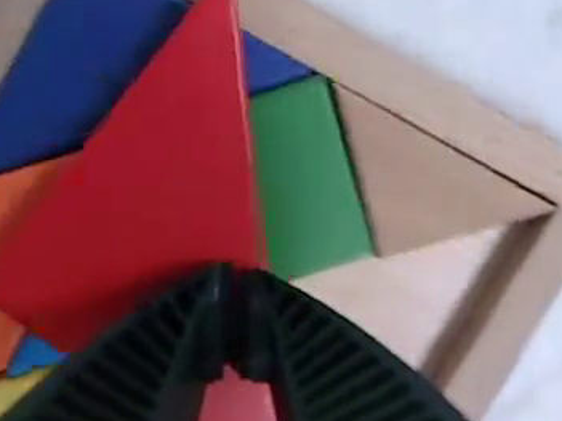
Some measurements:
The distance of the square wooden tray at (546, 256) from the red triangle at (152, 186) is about 7.6 cm.
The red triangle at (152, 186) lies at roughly 12.8 cm from the camera.
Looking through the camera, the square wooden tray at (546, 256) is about 14.0 cm away.
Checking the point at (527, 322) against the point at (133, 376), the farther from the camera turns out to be the point at (527, 322).
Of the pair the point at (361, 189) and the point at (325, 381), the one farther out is the point at (361, 189).
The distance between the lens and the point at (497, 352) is 14.3 cm.
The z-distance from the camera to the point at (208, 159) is 12.7 cm.
